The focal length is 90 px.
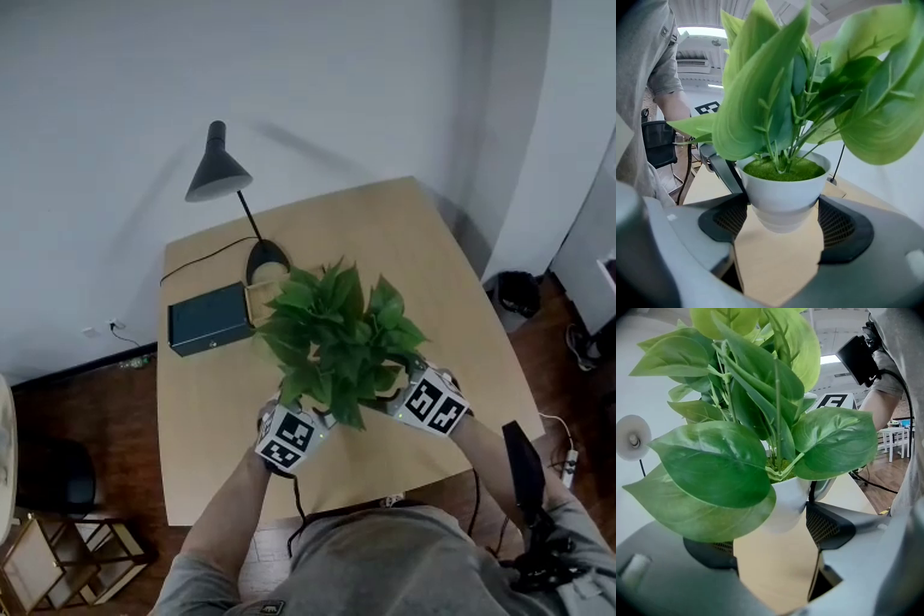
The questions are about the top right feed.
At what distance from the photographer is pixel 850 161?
1.820 feet

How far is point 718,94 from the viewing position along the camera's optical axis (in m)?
3.939

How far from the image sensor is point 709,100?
3.790 meters

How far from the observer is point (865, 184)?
426 millimetres

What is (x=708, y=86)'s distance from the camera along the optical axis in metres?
3.336

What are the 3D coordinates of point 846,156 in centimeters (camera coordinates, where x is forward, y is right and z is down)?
(58.9, 61.5, 2.6)

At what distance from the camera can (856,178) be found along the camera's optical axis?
1.632ft

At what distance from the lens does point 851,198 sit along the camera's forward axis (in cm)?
35.2

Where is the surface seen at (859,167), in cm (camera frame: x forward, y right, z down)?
(48.4, 65.6, 10.8)

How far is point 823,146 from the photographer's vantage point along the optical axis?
798 mm

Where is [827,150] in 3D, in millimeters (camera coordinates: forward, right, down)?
(760, 544, -36)

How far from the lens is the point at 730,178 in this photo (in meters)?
0.124
